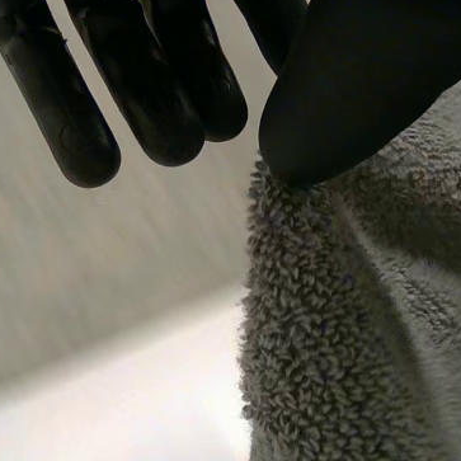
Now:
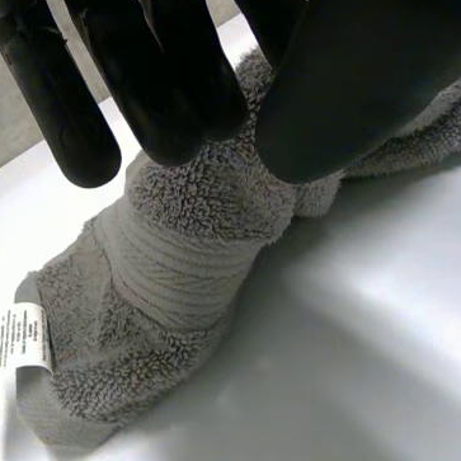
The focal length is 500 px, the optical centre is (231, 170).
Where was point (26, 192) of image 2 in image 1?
[171, 398]
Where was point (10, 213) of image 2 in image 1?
[152, 431]
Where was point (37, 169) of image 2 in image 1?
[185, 363]
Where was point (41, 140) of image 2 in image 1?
[188, 313]
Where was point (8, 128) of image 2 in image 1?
[158, 294]
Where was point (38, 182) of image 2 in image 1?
[188, 387]
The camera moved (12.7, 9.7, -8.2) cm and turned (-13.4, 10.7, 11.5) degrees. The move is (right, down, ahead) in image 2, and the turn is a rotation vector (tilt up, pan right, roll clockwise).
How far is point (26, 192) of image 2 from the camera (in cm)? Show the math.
Match in image 1: (171, 398)
Lens distortion: small
With the camera's turn undone = (171, 398) rotated by (13.4, -10.7, -11.5) degrees = (116, 289)
Shift in y = 289 − 192 = 97 px
Pixels from centre = 289 − 170 = 119 px
Depth = (focal length × move down − pixels from centre × move ahead) / shift = (500 × 9.7 − 119 × (-8.2)) / 97 = (4850 − (-975.8)) / 97 = 5825.8 / 97 = 60.1 cm
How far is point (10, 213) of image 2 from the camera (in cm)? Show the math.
Match in image 1: (152, 431)
Lens distortion: small
With the camera's turn undone = (152, 431) rotated by (13.4, -10.7, -11.5) degrees = (105, 322)
Shift in y = 322 − 213 = 109 px
Pixels from centre = 322 − 170 = 152 px
Depth = (focal length × move down − pixels from centre × move ahead) / shift = (500 × 9.7 − 152 × (-8.2)) / 109 = (4850 − (-1246.4)) / 109 = 6096.4 / 109 = 55.9 cm
